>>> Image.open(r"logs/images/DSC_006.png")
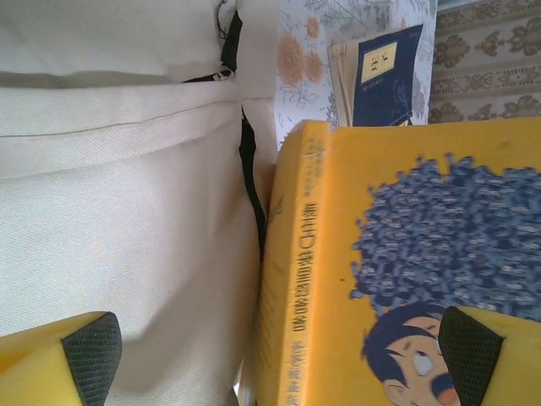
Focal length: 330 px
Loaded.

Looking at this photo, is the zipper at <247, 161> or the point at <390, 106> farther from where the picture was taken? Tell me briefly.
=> I'd go with the point at <390, 106>.
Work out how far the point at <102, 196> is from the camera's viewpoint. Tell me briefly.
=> 16.1 centimetres or so.
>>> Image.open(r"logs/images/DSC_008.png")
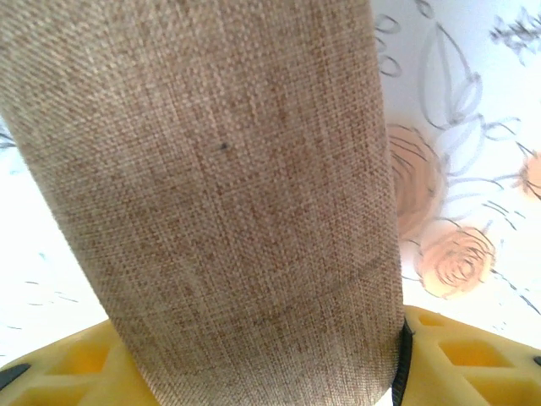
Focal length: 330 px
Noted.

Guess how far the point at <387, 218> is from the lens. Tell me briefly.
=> Depth: 6.7 centimetres.
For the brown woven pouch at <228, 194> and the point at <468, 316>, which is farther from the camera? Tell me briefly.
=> The point at <468, 316>, by depth.
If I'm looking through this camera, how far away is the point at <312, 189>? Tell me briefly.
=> It's 6.0 centimetres away.
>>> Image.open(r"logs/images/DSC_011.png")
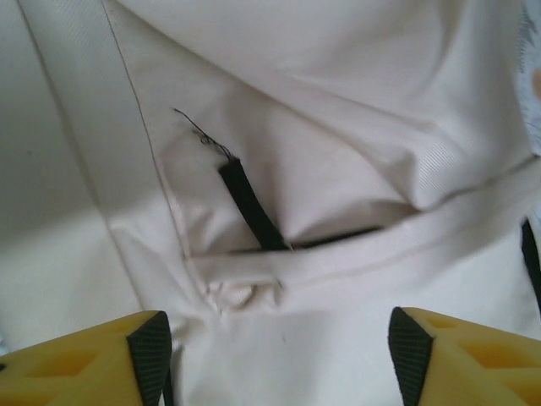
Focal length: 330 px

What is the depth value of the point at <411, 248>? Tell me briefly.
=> Around 16.7 centimetres.
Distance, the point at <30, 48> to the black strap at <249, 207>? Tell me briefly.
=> I get 10.9 centimetres.
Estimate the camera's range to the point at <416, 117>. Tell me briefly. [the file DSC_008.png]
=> It's roughly 8.9 centimetres from the lens.
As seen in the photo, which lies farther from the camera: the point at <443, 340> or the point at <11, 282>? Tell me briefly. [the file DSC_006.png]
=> The point at <11, 282> is the more distant one.
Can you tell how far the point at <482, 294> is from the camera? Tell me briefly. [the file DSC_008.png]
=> 11.5 centimetres from the camera.
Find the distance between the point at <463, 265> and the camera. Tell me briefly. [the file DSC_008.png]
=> About 10.9 centimetres from the camera.
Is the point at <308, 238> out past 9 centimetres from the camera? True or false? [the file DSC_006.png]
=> True
